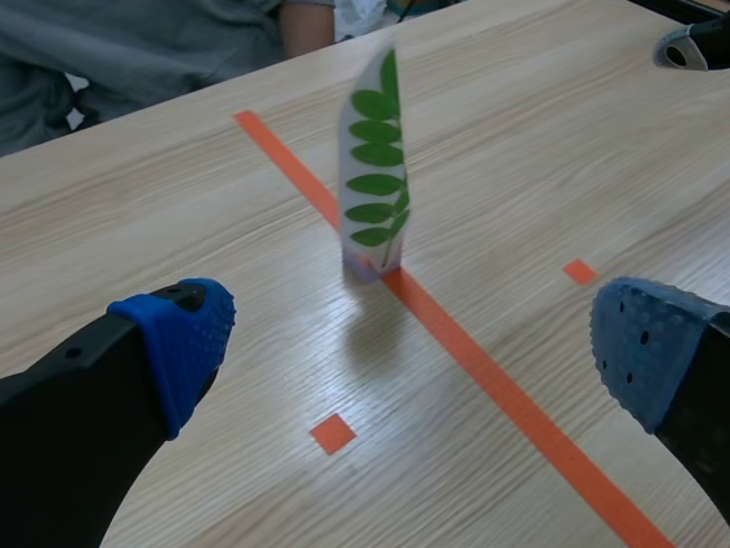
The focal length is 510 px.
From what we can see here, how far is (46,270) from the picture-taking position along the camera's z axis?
39.0 cm

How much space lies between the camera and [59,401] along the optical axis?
72mm

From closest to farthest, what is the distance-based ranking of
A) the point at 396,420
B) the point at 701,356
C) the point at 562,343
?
the point at 701,356 < the point at 396,420 < the point at 562,343

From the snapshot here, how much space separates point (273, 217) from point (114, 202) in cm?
13.9

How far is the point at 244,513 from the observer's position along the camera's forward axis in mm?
280

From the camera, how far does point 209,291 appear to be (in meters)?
0.106

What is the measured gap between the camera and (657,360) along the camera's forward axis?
9.3 cm

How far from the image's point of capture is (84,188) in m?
0.447

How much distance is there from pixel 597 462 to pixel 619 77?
1.379 feet

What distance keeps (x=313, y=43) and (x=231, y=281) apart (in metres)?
0.433

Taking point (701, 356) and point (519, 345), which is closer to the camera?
point (701, 356)

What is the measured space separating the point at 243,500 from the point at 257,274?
16.1 centimetres

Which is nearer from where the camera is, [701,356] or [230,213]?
[701,356]

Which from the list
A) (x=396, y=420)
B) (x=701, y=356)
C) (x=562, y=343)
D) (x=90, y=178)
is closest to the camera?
(x=701, y=356)

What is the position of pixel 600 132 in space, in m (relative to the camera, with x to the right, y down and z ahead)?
(0.222, -0.134, 0.480)

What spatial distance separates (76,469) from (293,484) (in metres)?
0.232

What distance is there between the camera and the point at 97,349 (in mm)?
81

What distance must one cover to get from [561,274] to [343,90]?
296 millimetres

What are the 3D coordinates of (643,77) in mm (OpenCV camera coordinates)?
(293, -207, 533)

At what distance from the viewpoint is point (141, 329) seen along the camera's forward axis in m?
0.089

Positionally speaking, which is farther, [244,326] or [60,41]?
[60,41]

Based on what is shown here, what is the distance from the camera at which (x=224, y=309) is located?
11.3 centimetres

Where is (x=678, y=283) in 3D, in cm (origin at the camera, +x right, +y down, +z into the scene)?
(22.9, 0.7, 36.8)
